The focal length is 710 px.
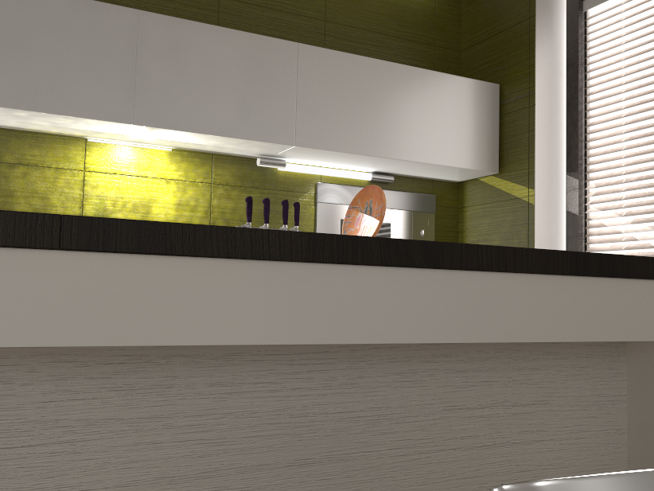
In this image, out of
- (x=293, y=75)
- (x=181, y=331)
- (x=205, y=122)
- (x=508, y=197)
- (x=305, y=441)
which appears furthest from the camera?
(x=508, y=197)

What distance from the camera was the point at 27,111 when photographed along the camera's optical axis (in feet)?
8.03

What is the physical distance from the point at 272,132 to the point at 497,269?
1603mm

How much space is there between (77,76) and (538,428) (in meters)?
1.92

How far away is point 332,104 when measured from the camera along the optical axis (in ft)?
9.70

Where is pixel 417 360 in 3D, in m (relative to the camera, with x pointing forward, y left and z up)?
(1.57, -0.20, -0.26)

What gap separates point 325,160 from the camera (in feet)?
10.3

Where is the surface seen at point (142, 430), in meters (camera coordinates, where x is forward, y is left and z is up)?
(1.29, 0.34, -0.34)

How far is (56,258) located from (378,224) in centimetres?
91

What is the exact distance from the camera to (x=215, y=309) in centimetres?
116

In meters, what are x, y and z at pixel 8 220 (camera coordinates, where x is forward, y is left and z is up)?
(1.02, 0.46, 0.04)

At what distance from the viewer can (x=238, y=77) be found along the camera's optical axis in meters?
2.78

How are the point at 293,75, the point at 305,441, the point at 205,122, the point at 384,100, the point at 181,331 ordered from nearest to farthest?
the point at 181,331, the point at 305,441, the point at 205,122, the point at 293,75, the point at 384,100

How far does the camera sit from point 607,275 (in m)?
1.55

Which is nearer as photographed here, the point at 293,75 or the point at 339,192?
the point at 293,75

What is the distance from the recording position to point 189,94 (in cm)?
269

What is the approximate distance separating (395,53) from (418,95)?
458 mm

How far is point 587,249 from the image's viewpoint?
311 cm

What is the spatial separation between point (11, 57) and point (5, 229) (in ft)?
5.39

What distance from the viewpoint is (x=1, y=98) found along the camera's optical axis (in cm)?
240

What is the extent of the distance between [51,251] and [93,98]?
163 centimetres

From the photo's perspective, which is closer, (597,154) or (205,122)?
(205,122)

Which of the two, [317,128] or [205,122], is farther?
[317,128]
